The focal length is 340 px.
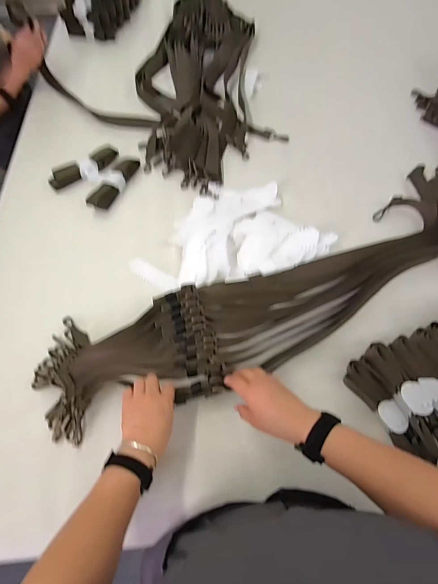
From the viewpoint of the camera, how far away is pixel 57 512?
51.8 cm

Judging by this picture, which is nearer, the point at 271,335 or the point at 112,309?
the point at 271,335

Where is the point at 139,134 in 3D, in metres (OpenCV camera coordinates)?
(-0.232, -0.448, 1.028)

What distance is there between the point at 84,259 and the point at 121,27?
3.770 ft

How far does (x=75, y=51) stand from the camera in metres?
1.33

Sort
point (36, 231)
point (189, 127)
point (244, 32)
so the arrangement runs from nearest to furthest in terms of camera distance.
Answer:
point (36, 231)
point (189, 127)
point (244, 32)

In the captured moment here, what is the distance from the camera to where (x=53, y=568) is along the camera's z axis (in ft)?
1.02

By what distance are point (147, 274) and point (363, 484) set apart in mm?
568

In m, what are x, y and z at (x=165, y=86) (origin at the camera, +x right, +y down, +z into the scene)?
(-0.177, -0.659, 1.172)

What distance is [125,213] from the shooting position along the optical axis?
0.87 metres

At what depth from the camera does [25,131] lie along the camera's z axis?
105.6 centimetres

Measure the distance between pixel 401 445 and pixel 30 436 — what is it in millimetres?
626

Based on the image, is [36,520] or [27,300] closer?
[36,520]

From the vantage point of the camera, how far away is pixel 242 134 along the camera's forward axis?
1018mm

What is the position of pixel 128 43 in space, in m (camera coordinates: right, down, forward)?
(-0.331, -0.895, 1.325)

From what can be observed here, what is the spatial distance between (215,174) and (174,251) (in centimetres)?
25.4

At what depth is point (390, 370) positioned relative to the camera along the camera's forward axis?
561mm

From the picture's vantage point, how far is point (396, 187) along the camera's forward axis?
0.91 m

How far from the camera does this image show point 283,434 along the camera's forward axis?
44.3 centimetres

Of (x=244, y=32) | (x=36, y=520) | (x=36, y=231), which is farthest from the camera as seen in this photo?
(x=244, y=32)

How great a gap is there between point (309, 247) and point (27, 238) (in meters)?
0.66

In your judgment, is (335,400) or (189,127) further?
(189,127)

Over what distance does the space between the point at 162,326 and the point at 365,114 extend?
35.15 inches
